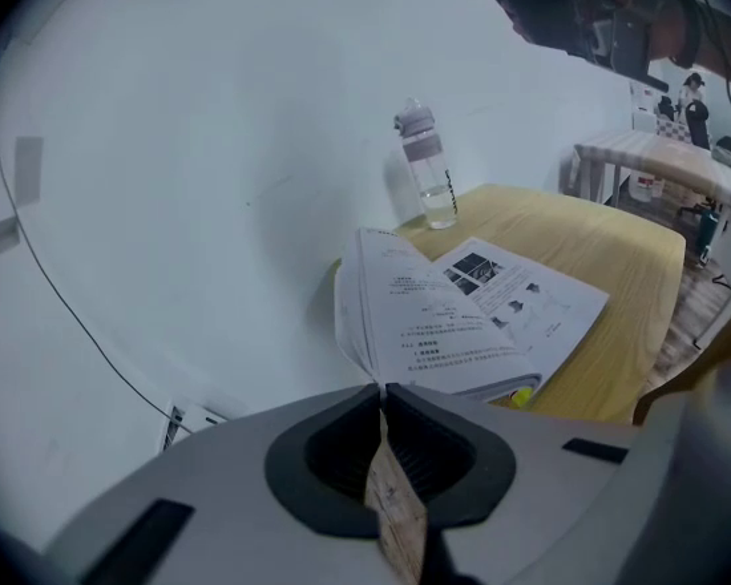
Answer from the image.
(1) The spot at (306, 267) — depth?
Solution: around 58.8 centimetres
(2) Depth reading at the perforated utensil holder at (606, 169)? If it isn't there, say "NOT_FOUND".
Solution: NOT_FOUND
(3) Between the bottle at (427, 176) and the spot at (525, 329), what's the distance? If it isn't there, say "NOT_FOUND".
Solution: around 38.1 centimetres
